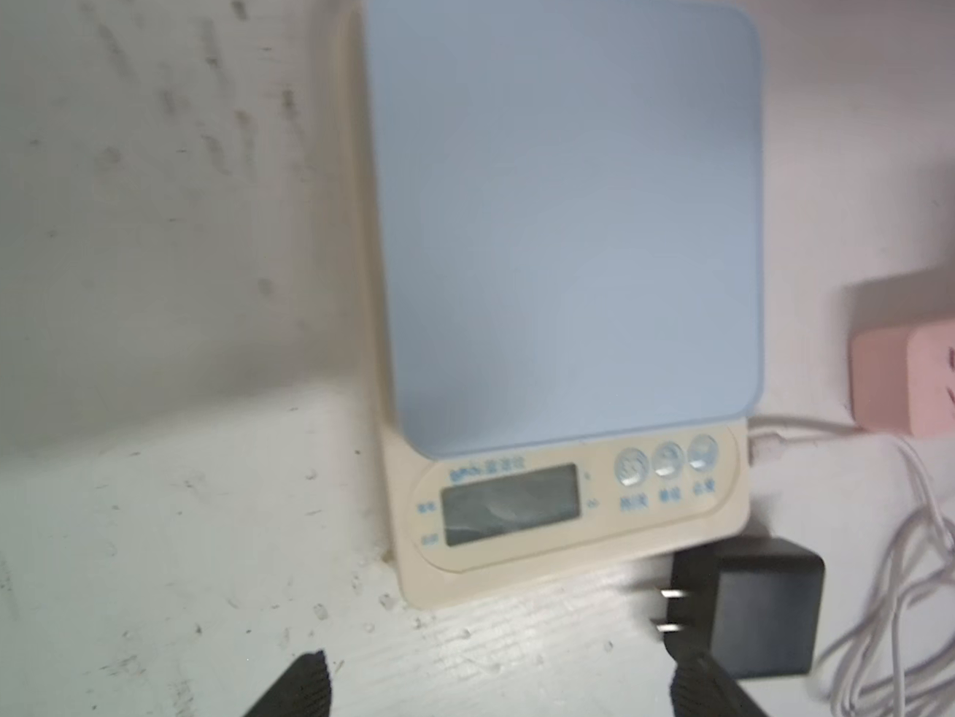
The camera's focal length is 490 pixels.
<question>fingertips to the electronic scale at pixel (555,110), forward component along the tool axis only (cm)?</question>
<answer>10.0 centimetres</answer>
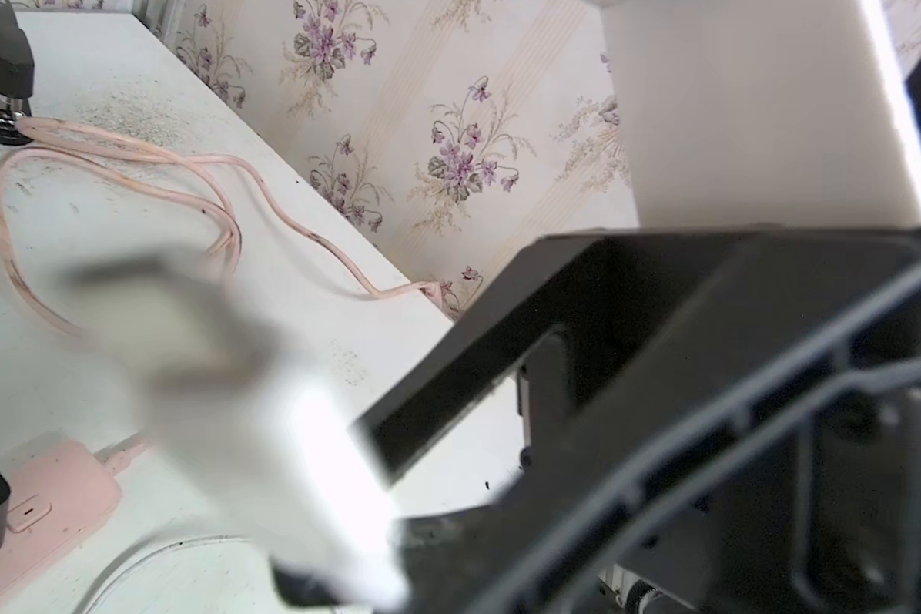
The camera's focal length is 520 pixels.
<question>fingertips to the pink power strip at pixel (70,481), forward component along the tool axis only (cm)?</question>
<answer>14.0 centimetres</answer>
